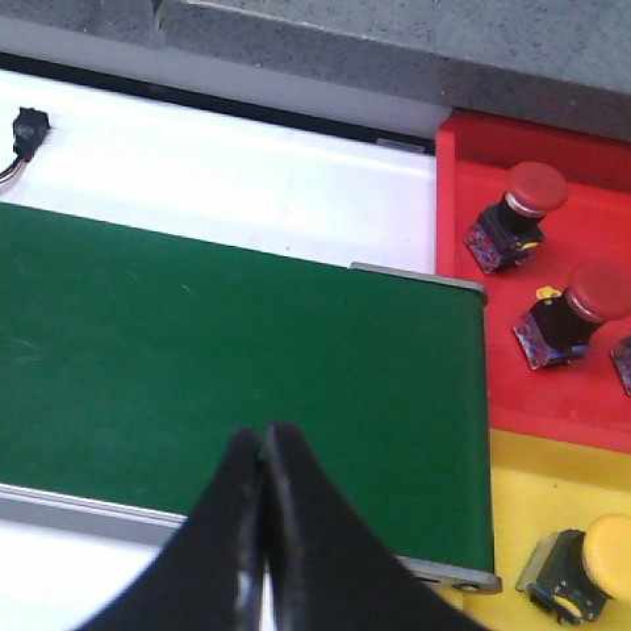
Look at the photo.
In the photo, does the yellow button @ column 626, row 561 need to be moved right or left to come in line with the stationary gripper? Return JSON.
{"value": "left"}
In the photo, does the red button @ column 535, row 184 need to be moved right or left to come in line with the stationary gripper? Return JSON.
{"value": "left"}
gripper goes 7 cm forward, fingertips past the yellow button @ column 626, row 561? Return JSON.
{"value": false}
